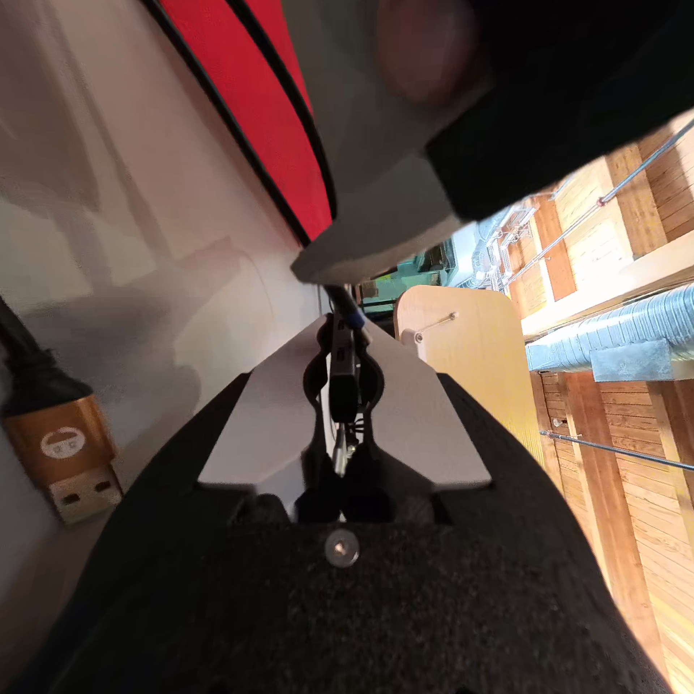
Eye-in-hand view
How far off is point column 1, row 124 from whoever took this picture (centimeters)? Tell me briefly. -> Measured from the camera, point column 1, row 124 is 6.8 centimeters away.
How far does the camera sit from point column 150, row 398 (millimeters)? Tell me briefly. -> Point column 150, row 398 is at a depth of 103 millimeters.
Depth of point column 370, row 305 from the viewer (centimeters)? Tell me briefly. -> The camera sees point column 370, row 305 at a depth of 440.5 centimeters.
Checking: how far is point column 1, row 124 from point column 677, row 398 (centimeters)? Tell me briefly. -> The distance from point column 1, row 124 to point column 677, row 398 is 372.0 centimeters.
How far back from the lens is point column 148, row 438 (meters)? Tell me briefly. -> The camera sees point column 148, row 438 at a depth of 0.100 meters.
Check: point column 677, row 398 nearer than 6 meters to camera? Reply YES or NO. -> YES
